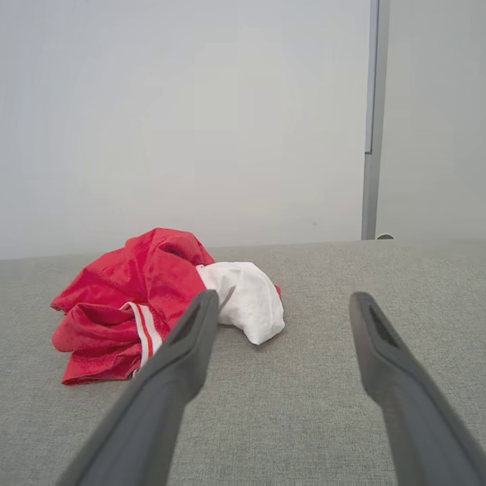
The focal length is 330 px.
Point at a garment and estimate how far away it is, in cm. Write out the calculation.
Pixel: (126, 331)
Endpoints: (69, 362), (192, 235)
Span in the image = sqrt((192 - 69)**2 + (362 - 235)**2) = 177 px
Physical span ~ 15.9 cm
Distance from the camera = focal length * physical span / span in the image = 330 * 15.9 / 177 = 29.6 cm
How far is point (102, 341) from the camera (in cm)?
27.9
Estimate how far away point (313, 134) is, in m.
0.653
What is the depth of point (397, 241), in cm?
50.6
